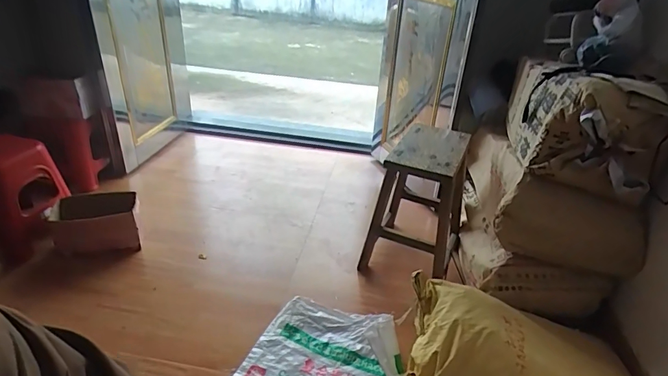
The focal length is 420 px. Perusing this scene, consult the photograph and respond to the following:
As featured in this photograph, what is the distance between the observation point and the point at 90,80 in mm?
2110

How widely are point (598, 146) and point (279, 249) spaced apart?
1.18 metres

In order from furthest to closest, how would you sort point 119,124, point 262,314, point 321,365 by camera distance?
point 119,124 > point 262,314 > point 321,365

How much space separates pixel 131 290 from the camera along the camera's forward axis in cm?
153.3

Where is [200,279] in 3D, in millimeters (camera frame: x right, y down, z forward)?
(-509, 350, 1618)

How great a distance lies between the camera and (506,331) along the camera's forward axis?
1.15 metres

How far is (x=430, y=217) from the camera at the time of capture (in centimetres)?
197.8

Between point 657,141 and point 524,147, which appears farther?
point 524,147

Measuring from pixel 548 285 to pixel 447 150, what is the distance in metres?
0.56

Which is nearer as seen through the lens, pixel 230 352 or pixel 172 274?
pixel 230 352

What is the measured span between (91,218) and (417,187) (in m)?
1.34

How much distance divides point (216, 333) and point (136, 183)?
3.757 ft

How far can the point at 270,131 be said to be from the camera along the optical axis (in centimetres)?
275.4

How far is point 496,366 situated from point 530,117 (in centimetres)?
77.1

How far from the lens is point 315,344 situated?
137.0 centimetres

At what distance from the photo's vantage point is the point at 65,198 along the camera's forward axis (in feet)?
5.52

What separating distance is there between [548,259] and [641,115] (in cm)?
49.9

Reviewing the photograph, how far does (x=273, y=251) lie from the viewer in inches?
68.80

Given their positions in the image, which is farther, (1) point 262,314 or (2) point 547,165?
(1) point 262,314

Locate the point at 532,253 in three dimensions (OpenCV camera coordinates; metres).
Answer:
(0.628, 0.207, 1.344)

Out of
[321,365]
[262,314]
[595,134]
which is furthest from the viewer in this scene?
[262,314]

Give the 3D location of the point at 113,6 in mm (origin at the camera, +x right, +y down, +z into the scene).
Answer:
(-1238, -1016, 2376)

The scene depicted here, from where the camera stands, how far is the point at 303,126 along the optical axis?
2.84 metres
